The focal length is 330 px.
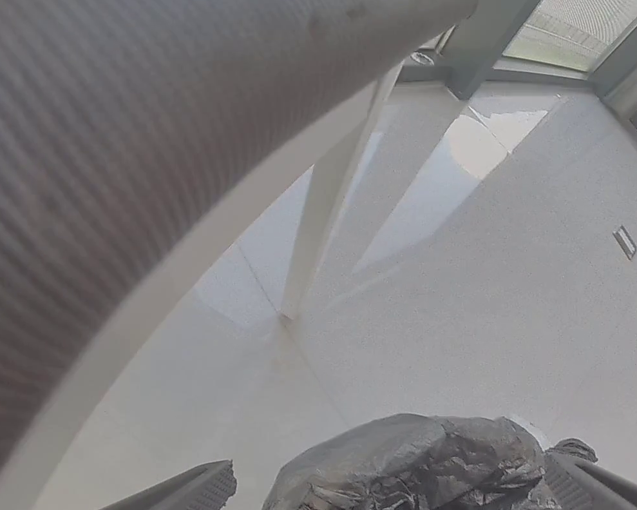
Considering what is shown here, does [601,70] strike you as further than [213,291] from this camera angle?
Yes

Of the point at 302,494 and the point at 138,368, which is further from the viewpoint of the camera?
the point at 138,368

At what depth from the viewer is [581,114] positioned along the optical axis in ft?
4.11

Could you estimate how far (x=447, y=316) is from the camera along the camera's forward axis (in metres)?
0.55

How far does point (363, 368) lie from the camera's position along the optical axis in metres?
0.48

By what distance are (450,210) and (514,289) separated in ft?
0.71

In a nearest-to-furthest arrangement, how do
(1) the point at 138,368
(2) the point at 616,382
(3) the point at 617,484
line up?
(3) the point at 617,484 < (1) the point at 138,368 < (2) the point at 616,382

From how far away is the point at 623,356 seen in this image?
1.981ft

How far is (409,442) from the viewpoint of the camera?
210mm

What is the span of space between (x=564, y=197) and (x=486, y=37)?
52.4 cm

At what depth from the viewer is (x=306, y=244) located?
1.103 feet

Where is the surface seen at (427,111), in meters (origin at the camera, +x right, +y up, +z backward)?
(0.281, 0.397, -0.845)

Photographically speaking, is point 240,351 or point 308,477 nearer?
point 308,477

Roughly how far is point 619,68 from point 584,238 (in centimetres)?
157.9

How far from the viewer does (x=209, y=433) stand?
0.39m

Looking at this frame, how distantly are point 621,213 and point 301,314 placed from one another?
4.108 ft

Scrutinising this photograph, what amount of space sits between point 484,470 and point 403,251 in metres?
0.42

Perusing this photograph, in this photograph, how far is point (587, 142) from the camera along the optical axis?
43.75 inches

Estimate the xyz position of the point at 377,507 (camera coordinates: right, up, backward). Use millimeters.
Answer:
(36, -178, -193)

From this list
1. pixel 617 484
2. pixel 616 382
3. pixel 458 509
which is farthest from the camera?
pixel 616 382

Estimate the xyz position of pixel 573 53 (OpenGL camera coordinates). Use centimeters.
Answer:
(123.6, 109.2, -127.2)

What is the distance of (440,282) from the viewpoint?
58.3 cm

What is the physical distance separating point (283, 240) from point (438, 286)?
288 millimetres
